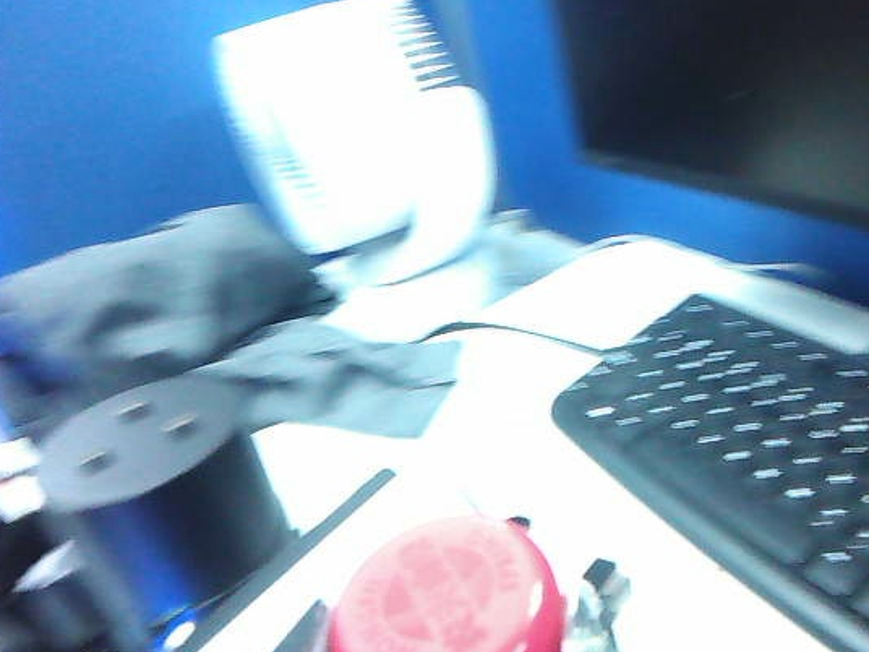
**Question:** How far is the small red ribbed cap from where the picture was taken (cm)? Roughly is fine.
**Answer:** 9 cm.

